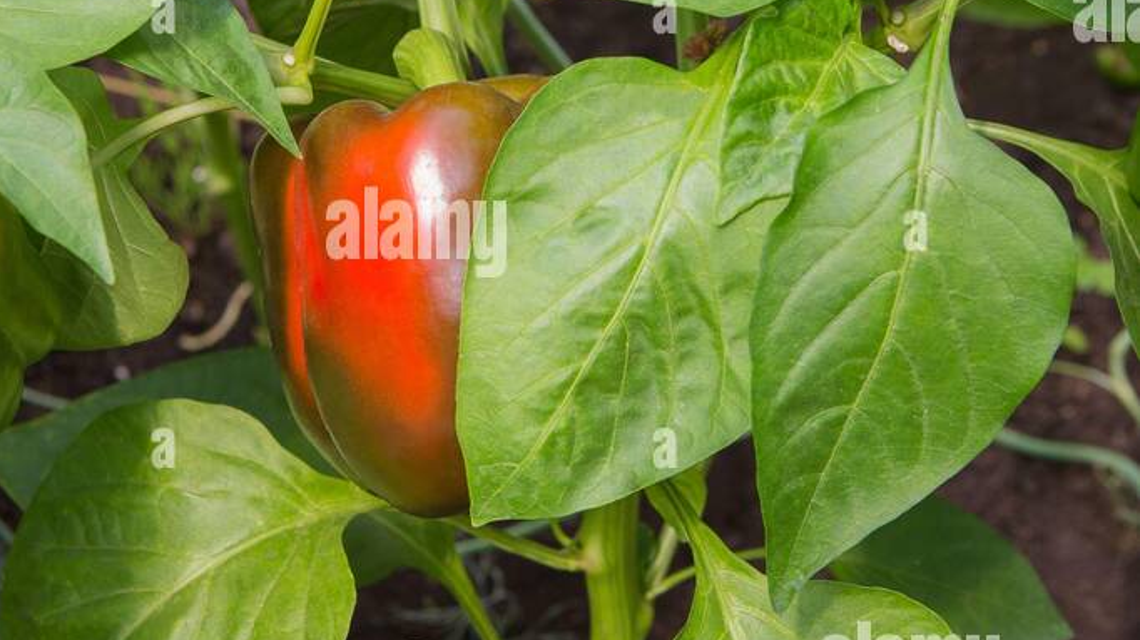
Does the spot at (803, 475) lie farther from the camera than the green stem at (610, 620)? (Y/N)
N.
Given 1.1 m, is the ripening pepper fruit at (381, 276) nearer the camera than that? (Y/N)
Y.
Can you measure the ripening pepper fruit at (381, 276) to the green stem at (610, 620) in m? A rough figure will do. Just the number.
0.15
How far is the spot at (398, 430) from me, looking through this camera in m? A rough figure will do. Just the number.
0.70
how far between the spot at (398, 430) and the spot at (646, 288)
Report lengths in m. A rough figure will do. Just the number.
0.08
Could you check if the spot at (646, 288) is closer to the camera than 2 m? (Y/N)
Y.
